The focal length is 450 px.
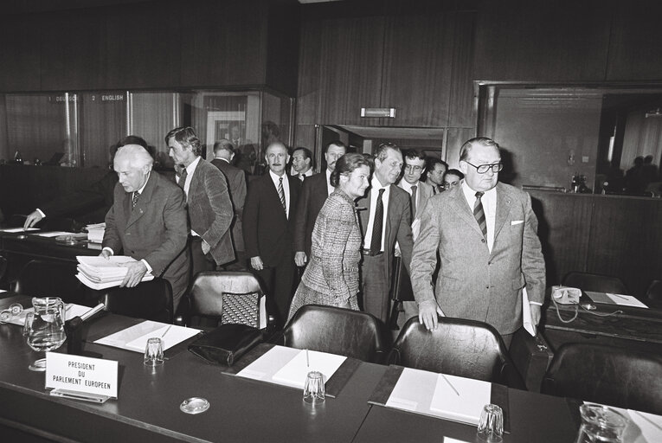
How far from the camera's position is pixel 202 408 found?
139cm

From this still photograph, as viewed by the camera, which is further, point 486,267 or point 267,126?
point 267,126

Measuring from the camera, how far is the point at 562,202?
190 inches

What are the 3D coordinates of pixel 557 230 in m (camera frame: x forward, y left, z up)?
(4.87, -2.45, -0.10)

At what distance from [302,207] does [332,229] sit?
51.7 inches

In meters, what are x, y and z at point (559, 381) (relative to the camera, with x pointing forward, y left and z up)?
(1.86, -0.95, -0.66)

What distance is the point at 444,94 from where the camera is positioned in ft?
18.2

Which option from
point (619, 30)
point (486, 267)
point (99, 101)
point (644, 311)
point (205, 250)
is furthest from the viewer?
point (99, 101)

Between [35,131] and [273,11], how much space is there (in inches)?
175

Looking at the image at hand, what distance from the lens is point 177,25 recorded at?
581 centimetres

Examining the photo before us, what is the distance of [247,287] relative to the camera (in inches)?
105

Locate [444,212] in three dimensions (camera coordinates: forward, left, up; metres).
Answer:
(2.39, -0.60, 0.05)

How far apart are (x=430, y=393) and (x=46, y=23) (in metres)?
7.58

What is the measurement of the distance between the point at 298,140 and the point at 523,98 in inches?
114

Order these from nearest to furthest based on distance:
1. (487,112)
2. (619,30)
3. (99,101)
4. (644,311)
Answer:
(644,311)
(619,30)
(487,112)
(99,101)

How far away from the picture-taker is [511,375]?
6.27 ft

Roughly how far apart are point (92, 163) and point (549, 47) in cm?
626

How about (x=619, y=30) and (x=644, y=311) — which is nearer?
(x=644, y=311)

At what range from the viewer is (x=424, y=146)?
266 inches

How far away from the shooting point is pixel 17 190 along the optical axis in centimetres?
706

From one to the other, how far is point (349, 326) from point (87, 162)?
608cm

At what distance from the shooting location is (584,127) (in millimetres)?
5047

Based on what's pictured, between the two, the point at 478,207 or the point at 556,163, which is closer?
the point at 478,207
